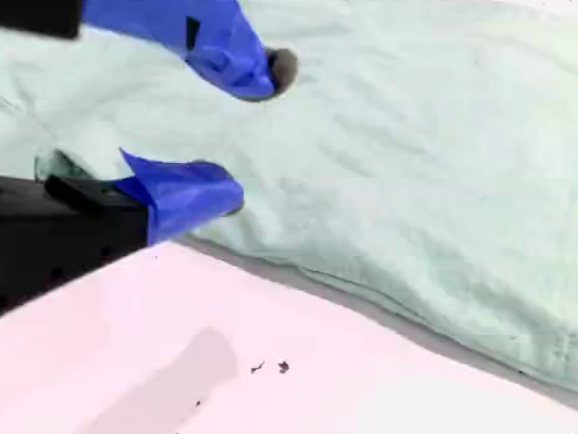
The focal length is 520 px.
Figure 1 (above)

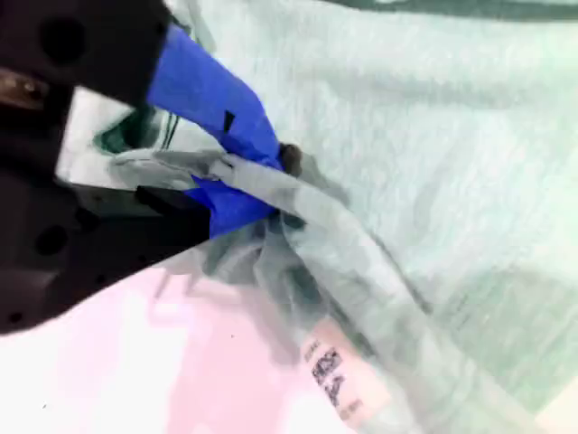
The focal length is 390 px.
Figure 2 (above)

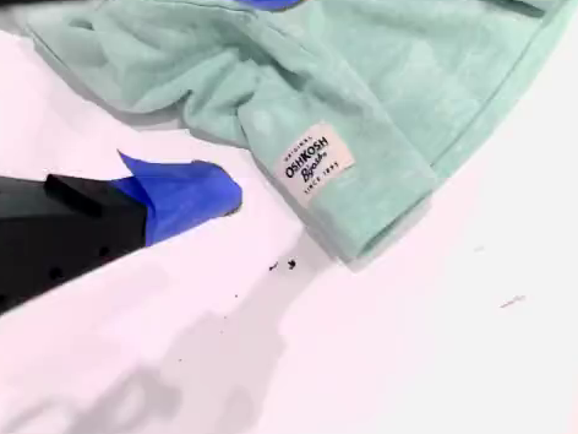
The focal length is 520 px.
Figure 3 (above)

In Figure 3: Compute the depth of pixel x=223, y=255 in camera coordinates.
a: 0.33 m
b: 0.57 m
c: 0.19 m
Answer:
c
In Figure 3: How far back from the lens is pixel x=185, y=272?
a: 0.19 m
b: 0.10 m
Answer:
a
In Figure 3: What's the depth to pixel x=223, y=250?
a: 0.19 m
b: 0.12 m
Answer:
a
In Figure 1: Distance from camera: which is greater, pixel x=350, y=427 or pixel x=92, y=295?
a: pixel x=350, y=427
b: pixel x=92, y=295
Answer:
b
